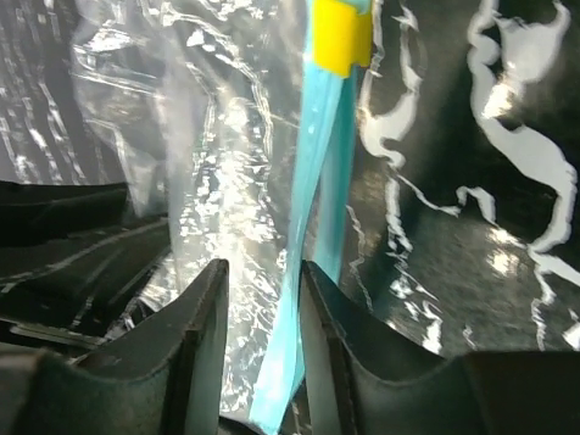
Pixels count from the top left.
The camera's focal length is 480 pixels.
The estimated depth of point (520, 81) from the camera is 12.4 centimetres.
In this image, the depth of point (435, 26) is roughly 13.3 centimetres.
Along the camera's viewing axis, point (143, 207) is 24.2 centimetres out.
